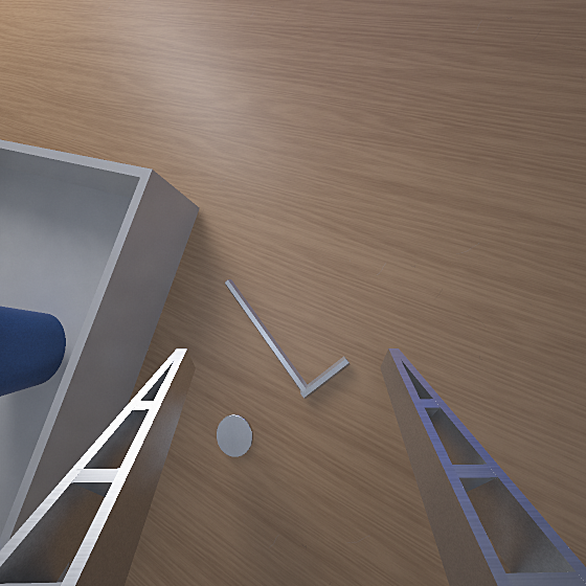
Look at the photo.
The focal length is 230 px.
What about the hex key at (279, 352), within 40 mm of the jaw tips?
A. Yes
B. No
A
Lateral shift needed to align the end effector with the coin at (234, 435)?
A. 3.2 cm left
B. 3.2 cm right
A
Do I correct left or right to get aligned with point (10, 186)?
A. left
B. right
A
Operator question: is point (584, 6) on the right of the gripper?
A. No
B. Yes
B
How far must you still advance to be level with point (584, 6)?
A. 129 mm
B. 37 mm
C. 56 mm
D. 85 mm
A
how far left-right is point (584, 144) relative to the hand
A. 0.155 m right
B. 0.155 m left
A
